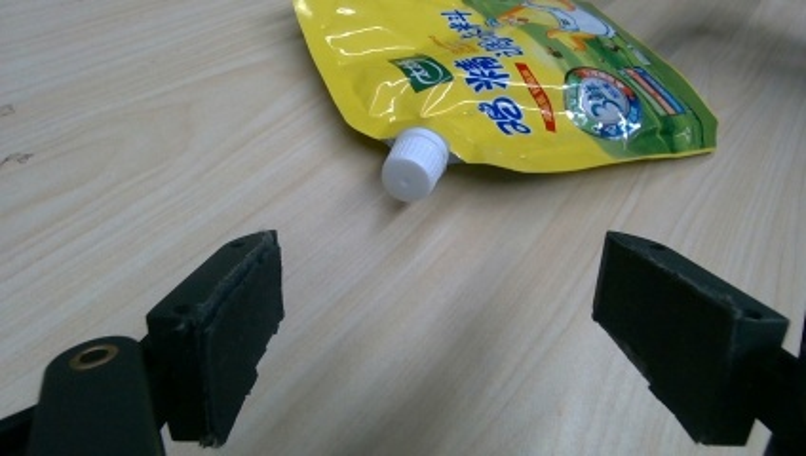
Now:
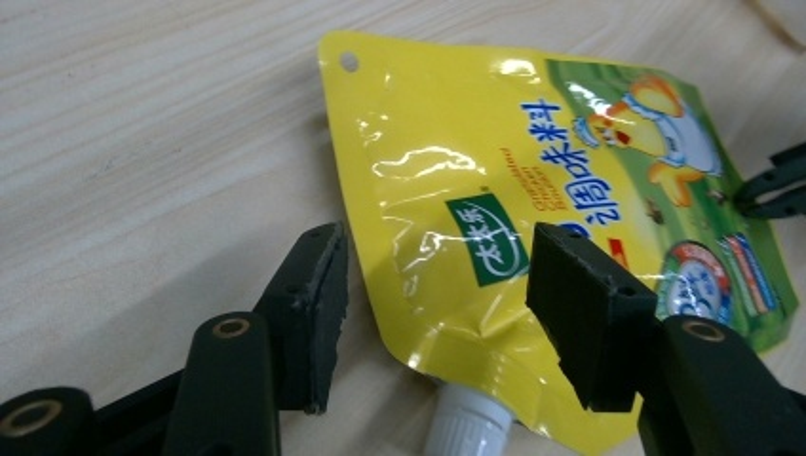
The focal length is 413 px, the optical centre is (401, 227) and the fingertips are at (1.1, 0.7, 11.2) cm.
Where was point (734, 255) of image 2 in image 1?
[633, 78]
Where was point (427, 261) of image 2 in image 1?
[378, 88]
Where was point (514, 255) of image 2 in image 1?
[438, 72]
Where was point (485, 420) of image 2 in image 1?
[427, 139]
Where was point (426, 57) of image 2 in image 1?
out of view
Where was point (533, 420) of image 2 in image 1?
[468, 158]
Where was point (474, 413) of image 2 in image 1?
[418, 135]
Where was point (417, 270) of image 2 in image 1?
[370, 92]
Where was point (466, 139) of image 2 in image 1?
[402, 32]
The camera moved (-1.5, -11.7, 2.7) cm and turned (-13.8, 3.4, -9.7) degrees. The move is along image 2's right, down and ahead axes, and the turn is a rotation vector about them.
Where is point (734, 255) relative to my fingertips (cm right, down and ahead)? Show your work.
Match in image 1: (633, 78)
Lens distortion: small
Corrected for the turn = (633, 78) rotated by (13.8, -3.4, 9.7) degrees = (657, 6)
Parallax in y = 6 - 255 = -249 px
Pixels from centre = 6 - 227 = -221 px
Depth = (focal length * move down - pixels from centre * move ahead) / parallax = (413 * (-11.7) - (-221) * 2.7) / (-249) = (-4832.1 - (-596.7)) / (-249) = -4235.4 / (-249) = 17.0 cm
Right of the camera ≈ 13.9 cm
Down from the camera ≈ 1.2 cm
Offset = (right, down, depth) - fingertips = (13.9, 1.2, 17.0) - (1.1, 0.7, 11.2) = (12.8, 0.5, 5.8) cm
Between the fingers? no
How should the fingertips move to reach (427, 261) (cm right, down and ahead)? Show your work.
Match in image 1: (378, 88)
Lens distortion: small
Corrected for the turn = (378, 88) rotated by (13.8, -3.4, 9.7) degrees = (385, -40)
Parallax in y = -40 - 261 = -301 px
Pixels from centre = -40 - 227 = -267 px
Depth = (focal length * move down - pixels from centre * move ahead) / parallax = (413 * (-11.7) - (-267) * 2.7) / (-301) = (-4832.1 - (-720.9)) / (-301) = -4111.2 / (-301) = 13.7 cm
Right of the camera = (x - centre x) * depth / focal length = (427 - 401) * 13.7 / 413 = 0.9 cm
Down from the camera = (y - centre y) * depth / focal length = (261 - 227) * 13.7 / 413 = 1.1 cm
Offset = (right, down, depth) - fingertips = (0.9, 1.1, 13.7) - (1.1, 0.7, 11.2) = (-0.2, 0.4, 2.5) cm
Between the fingers? no
